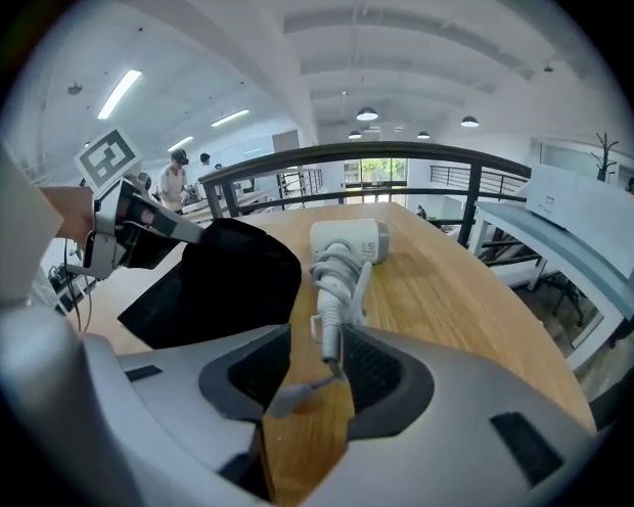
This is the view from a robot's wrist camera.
**Question:** How far is the point at (196, 126) from where the picture was taken?
**Answer:** 333.5 cm

**Question:** what depth is the point at (302, 133) at
**Answer:** 406.8 cm

**Question:** Which of the point at (297, 300) and the point at (179, 249) is at the greater distance from the camera?
**Answer:** The point at (179, 249)

**Question:** What depth would a depth sensor at the camera report for the point at (411, 269)?
**Answer:** 22.0 cm

**Question:** Who's closer to the camera, the point at (239, 141) or the point at (354, 193)?
**Answer:** The point at (354, 193)

